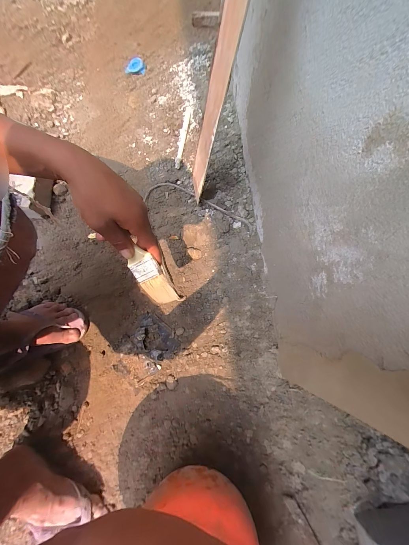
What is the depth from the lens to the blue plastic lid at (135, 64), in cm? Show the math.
Opposite edges: (125, 68), (145, 68)
True span across the line of sight ≈ 7.2 cm
Span in pixels = 145 − 125 = 20 px
Focal length ≈ 220 px
Distance from the camera = focal length × true span ÷ span in pixels = 220 × 7.2 ÷ 20 = 79.2 cm
